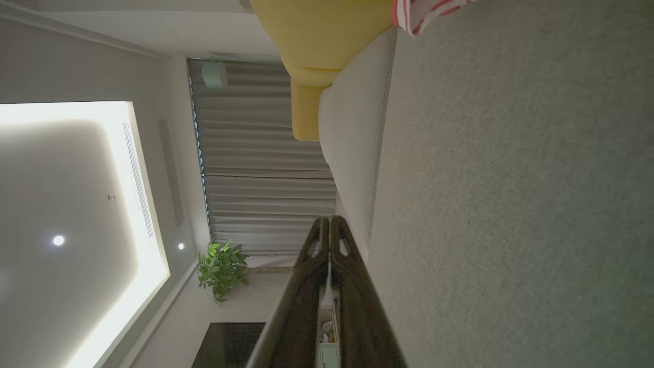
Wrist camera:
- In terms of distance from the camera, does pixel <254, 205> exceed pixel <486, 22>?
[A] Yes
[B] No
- A
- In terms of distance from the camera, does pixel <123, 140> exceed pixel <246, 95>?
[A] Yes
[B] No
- B
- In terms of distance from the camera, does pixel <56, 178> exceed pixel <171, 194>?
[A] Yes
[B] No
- B
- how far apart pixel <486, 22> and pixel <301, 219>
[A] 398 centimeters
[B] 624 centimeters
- A
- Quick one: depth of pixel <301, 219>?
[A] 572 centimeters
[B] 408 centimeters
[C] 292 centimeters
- B
